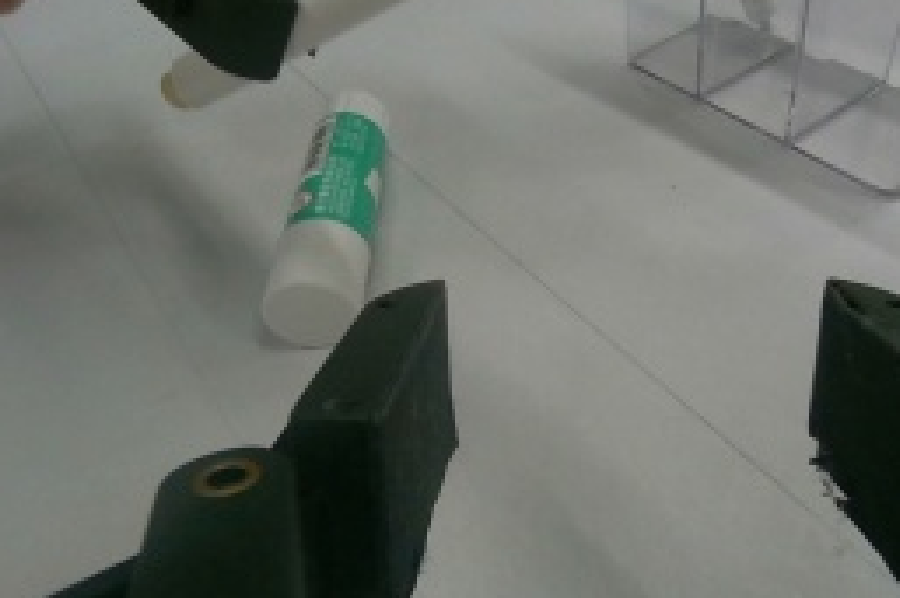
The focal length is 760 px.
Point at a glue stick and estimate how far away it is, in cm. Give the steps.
Position in the image: (323, 260)
Endpoints: (293, 209), (374, 229)
Span in pixels = √((374 - 293)² + (229 - 209)²) = 83 px
Physical span ≈ 2.3 cm
Distance = focal length · physical span / span in pixels = 760 · 2.3 / 83 = 21.1 cm
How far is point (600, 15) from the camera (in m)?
0.341
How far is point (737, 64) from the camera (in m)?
0.260
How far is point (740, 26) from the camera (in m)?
0.250
